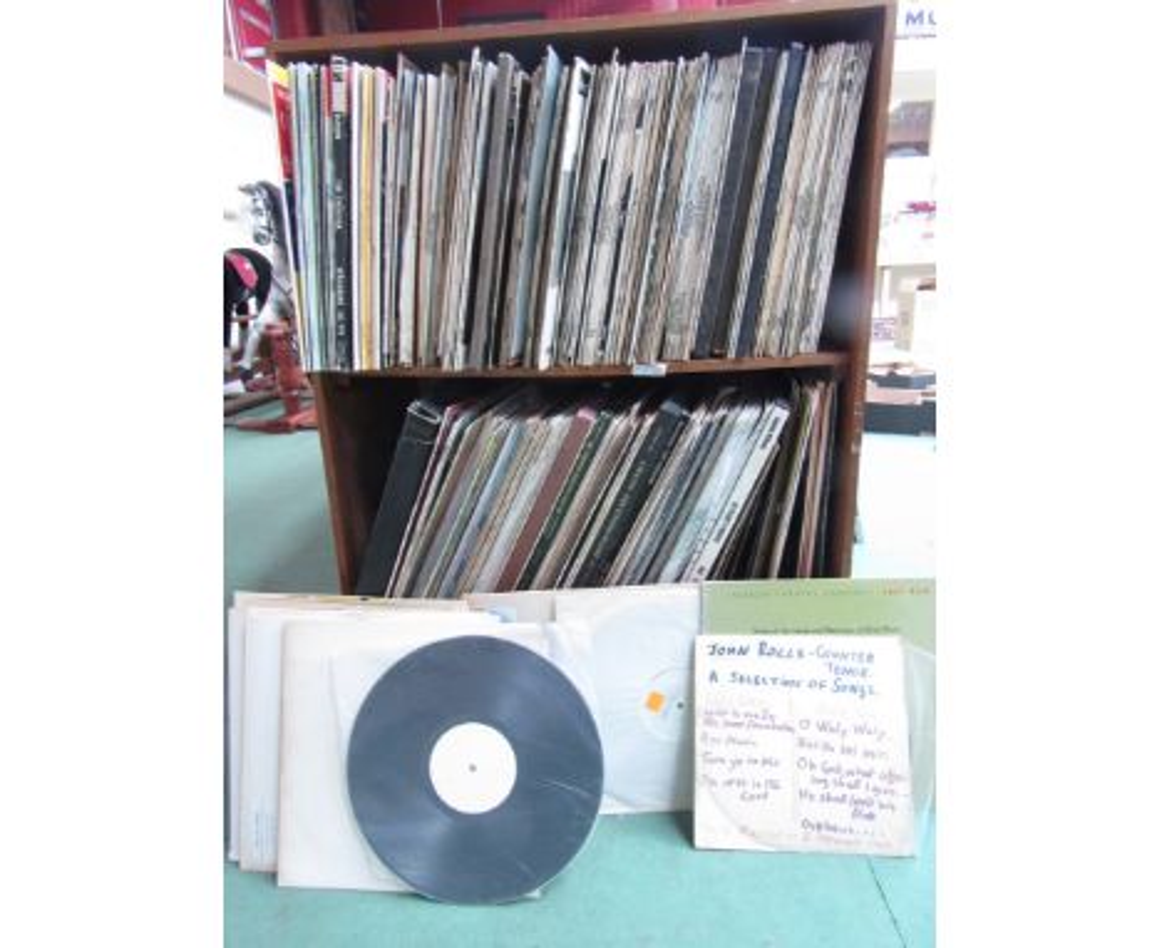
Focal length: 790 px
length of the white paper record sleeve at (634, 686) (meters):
0.285
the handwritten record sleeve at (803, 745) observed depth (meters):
0.946
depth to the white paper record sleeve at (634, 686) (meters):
1.003
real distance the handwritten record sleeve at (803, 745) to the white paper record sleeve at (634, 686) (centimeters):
21.4
